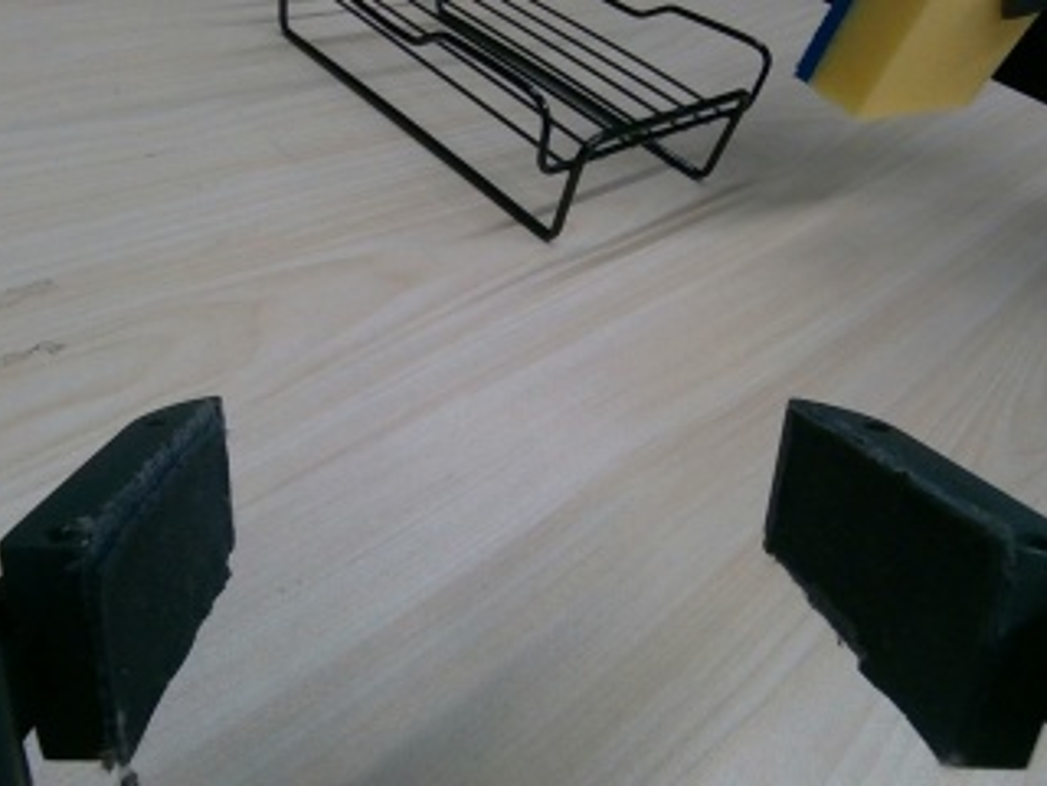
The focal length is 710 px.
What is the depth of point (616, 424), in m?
0.221
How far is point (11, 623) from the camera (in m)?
0.066
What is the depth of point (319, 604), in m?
0.167
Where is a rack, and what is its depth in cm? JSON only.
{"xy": [580, 93], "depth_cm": 36.7}
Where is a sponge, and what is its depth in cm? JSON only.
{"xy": [904, 57], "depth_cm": 24.1}
